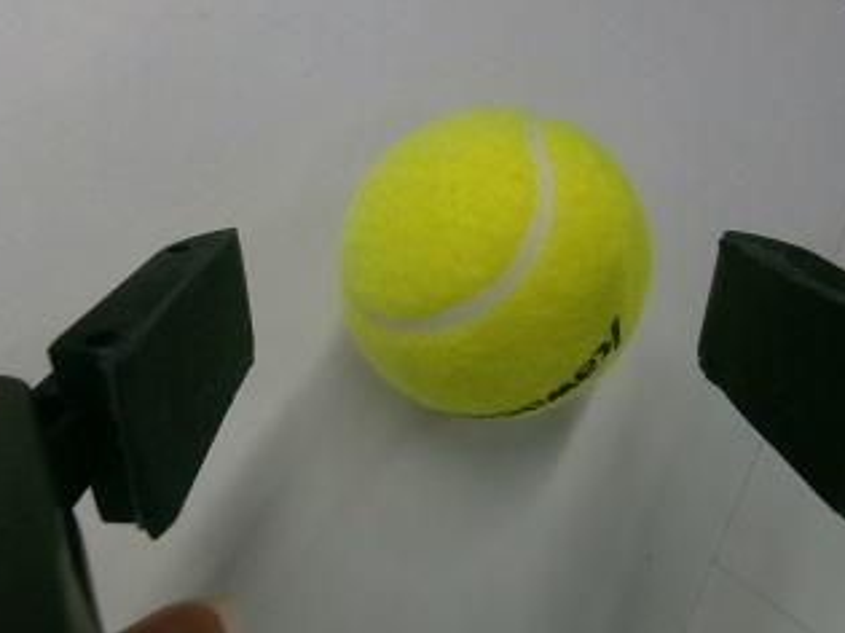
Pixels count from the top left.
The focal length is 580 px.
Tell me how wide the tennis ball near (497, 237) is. Maybe 0.060 metres.
